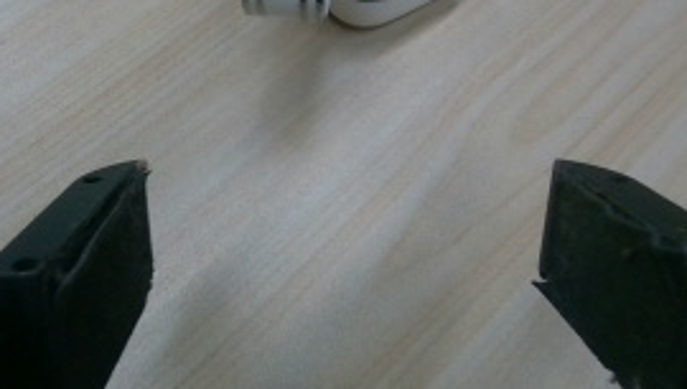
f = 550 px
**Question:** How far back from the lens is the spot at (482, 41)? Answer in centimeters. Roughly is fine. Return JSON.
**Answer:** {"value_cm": 15}

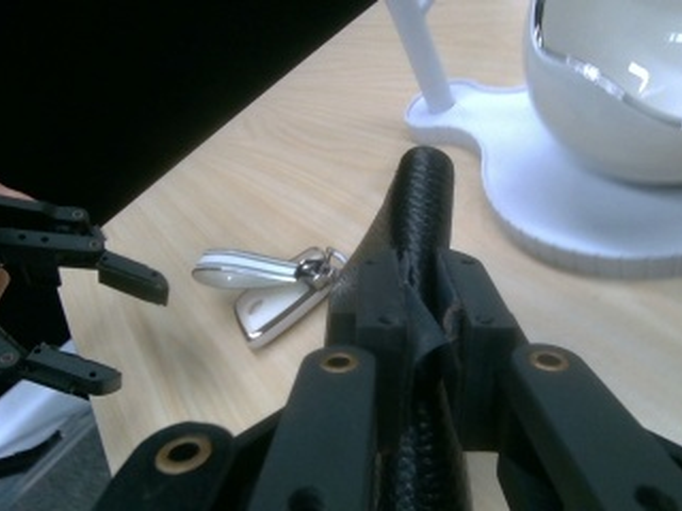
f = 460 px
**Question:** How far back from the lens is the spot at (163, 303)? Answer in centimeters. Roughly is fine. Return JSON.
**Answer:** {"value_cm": 29}

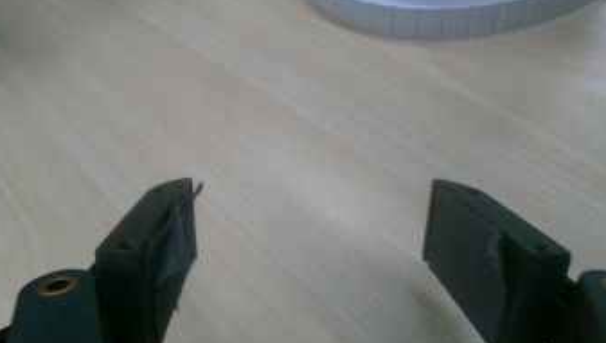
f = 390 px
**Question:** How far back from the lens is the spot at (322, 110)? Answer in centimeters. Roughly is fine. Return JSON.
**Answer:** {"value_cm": 17}

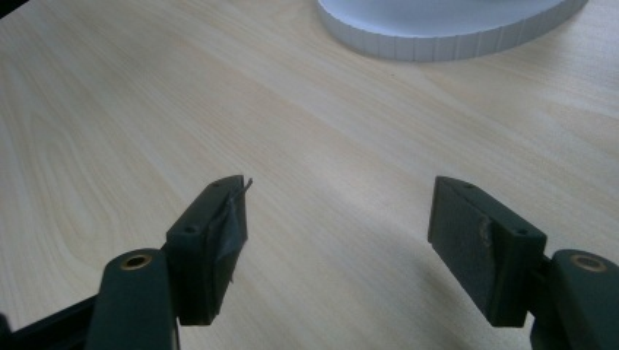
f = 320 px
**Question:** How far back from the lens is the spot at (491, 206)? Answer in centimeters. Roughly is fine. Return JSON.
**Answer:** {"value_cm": 8}

